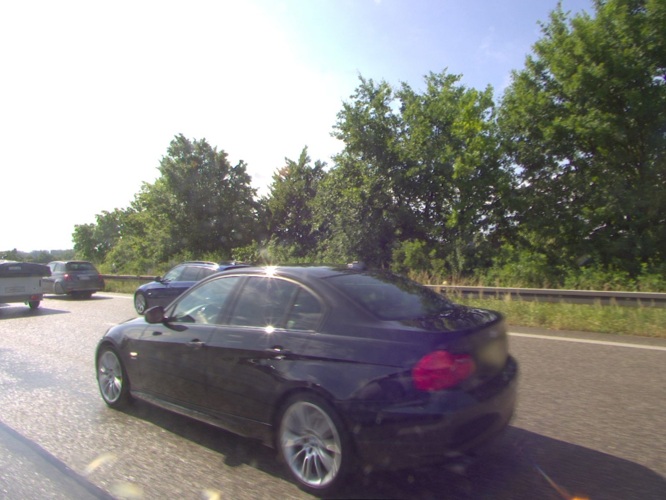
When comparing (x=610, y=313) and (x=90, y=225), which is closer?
(x=610, y=313)

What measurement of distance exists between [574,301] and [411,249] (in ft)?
20.1

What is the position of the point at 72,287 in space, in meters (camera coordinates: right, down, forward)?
(-9.87, 1.37, 16.18)

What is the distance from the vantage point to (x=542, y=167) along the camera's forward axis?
49.8ft

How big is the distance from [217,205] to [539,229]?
17460 millimetres

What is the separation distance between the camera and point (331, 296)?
2735 millimetres

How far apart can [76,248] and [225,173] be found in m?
26.3

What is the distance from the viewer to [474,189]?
1464 cm

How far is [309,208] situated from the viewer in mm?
21819

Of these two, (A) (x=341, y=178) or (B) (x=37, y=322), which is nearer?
(B) (x=37, y=322)

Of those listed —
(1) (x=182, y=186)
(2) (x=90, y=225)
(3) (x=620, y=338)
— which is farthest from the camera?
(2) (x=90, y=225)

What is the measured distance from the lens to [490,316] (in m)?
9.55

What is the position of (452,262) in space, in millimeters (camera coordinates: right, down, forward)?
(4191, 417, 14048)

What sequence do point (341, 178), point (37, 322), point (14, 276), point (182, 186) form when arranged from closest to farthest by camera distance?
1. point (37, 322)
2. point (14, 276)
3. point (341, 178)
4. point (182, 186)

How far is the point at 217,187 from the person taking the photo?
26.6m

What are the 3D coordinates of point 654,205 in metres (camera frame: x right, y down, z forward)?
(8.99, -1.21, 10.91)

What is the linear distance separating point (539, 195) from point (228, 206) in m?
16.9

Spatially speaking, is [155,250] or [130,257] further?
[130,257]

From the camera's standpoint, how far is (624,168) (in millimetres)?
11849

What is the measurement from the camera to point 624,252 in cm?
1236

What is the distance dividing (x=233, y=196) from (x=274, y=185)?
10.1 ft

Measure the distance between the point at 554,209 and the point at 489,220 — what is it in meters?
4.86

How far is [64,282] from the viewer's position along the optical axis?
16.4 meters
